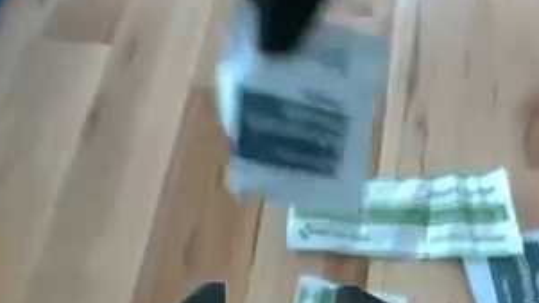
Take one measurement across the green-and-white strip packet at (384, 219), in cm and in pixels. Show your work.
Physical span ≈ 8.7 cm
Edges: (288, 226), (515, 211)
Span in pixels = sqrt((515 - 288)^2 + (226 - 211)^2) = 227 px
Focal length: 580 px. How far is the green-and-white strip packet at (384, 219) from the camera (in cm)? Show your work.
Distance from the camera = focal length * physical span / span in pixels = 580 * 8.7 / 227 = 22.2 cm
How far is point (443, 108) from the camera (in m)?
0.249
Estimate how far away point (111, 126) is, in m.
0.263
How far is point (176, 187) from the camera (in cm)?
24.6
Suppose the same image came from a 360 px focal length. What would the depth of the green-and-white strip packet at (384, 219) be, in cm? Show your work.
Distance from the camera = focal length * physical span / span in pixels = 360 * 8.7 / 227 = 13.8 cm
